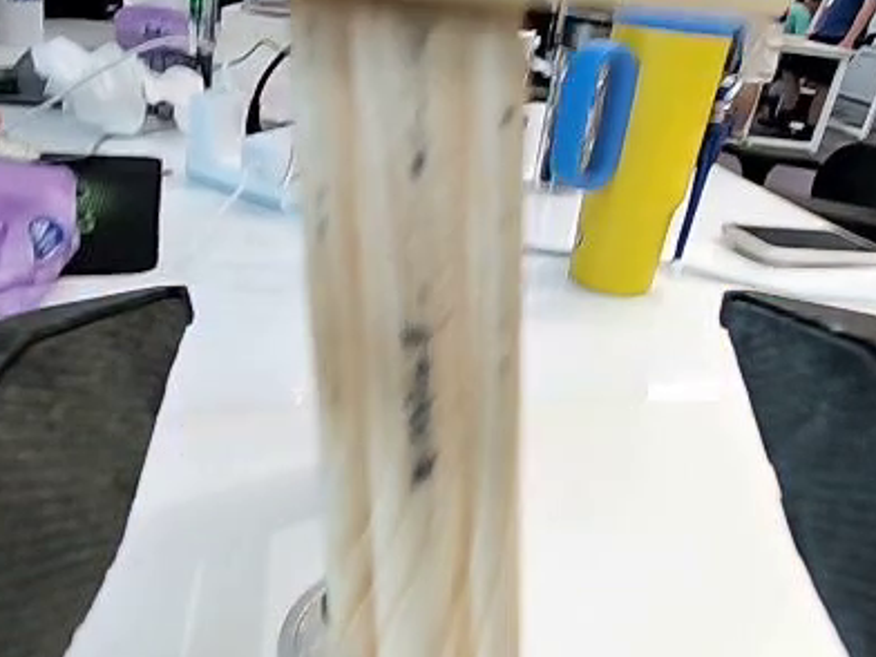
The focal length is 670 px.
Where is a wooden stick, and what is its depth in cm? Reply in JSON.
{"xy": [412, 88], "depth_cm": 10.0}
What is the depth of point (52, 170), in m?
0.446
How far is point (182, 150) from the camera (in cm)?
72.3
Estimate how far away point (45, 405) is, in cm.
6.6
